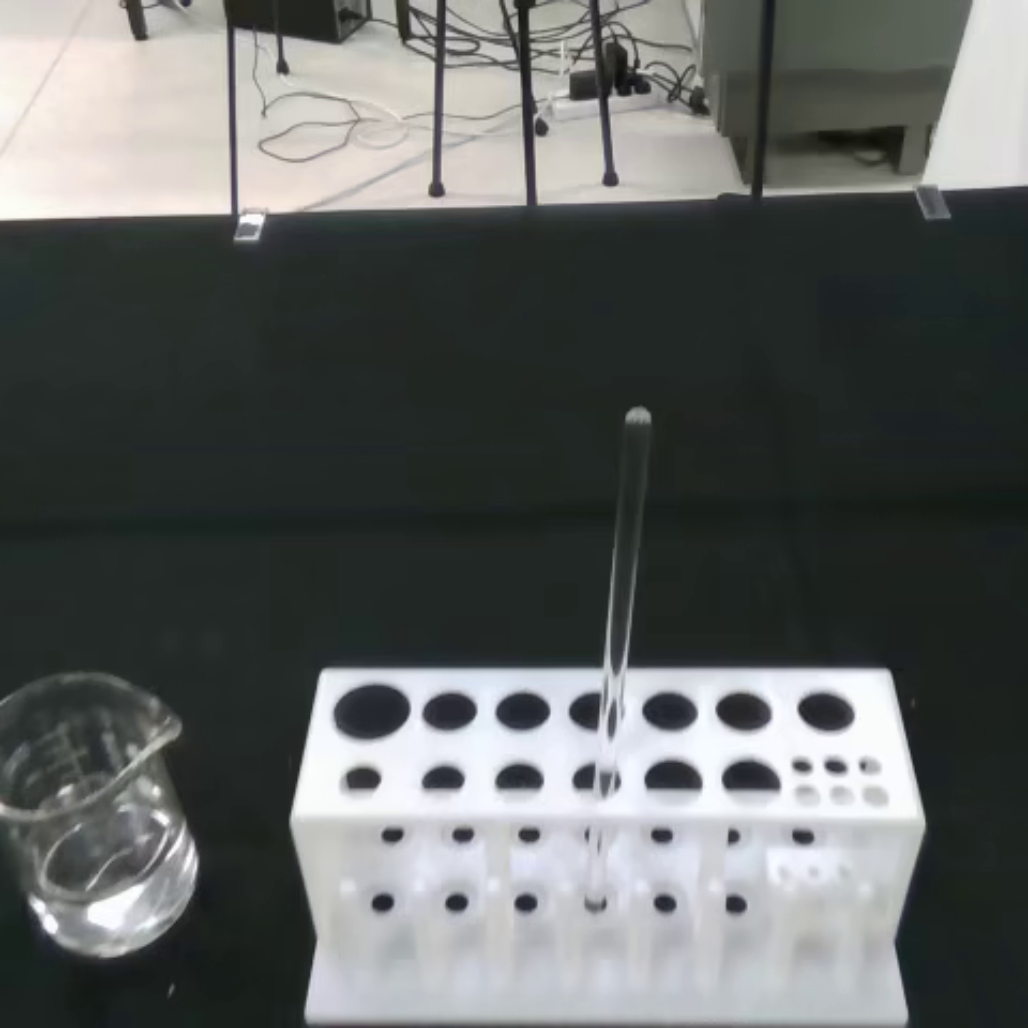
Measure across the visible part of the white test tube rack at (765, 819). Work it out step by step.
Physical size ≈ 22.7 cm
Opposite edges: (296, 845), (917, 848)
Size in the image = √((917 - 296)² + (848 - 845)²) = 621 px
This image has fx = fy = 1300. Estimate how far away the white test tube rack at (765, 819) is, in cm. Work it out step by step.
Distance = focal length · physical size / size in the image = 1300 · 22.7 / 621 = 47.5 cm
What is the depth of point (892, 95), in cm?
234.4
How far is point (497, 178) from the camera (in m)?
2.557
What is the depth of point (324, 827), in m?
0.476
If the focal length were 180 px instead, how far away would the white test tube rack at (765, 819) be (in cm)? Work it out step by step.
Distance = focal length · physical size / size in the image = 180 · 22.7 / 621 = 6.6 cm
